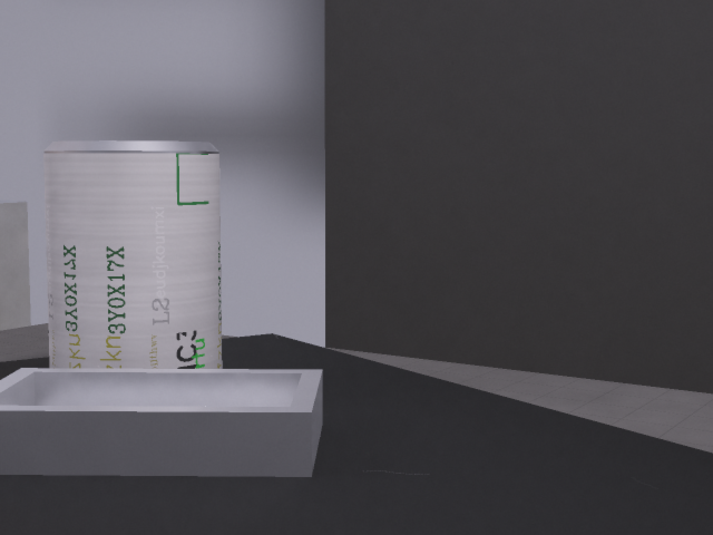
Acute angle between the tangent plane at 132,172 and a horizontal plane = 90°
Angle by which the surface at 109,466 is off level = 90°
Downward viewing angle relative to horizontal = 6°
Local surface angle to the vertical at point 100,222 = 0°
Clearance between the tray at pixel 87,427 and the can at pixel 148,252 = 0.015 m
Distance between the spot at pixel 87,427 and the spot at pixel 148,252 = 0.101 m
